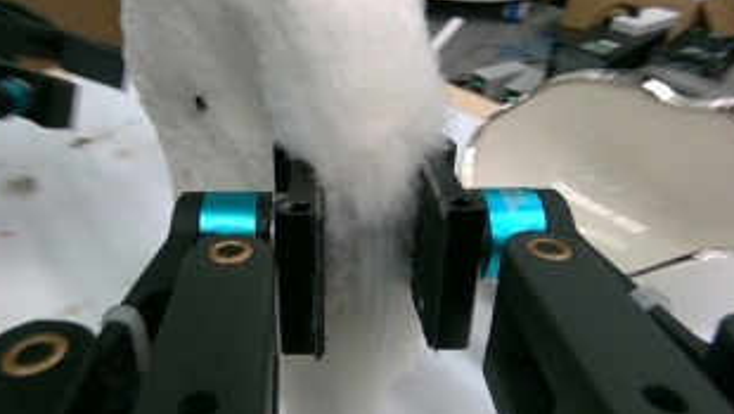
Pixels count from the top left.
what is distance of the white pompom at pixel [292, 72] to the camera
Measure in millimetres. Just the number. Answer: 95
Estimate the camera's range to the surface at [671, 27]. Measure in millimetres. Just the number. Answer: 1600
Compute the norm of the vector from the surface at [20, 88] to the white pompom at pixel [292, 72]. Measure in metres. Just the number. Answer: 0.19
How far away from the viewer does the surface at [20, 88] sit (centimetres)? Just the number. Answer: 22
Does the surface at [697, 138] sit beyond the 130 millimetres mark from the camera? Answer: Yes
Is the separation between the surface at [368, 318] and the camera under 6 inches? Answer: Yes
